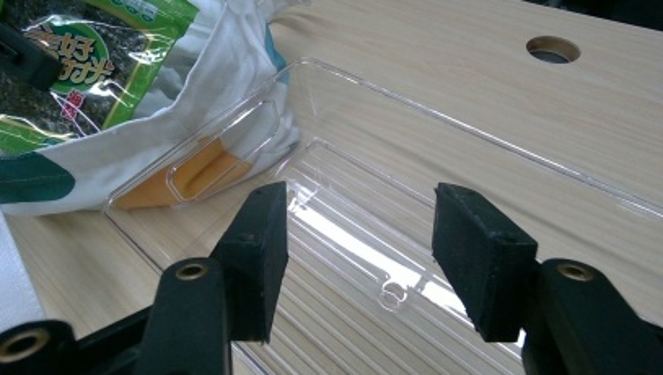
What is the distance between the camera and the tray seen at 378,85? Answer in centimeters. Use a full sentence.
From the lens, the tray seen at 378,85 is about 33.6cm away.
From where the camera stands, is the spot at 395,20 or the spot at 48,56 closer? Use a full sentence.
For the spot at 395,20 versus the spot at 48,56, closer to the camera is the spot at 48,56.
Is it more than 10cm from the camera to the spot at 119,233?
Yes
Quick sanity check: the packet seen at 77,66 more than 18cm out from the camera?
Yes
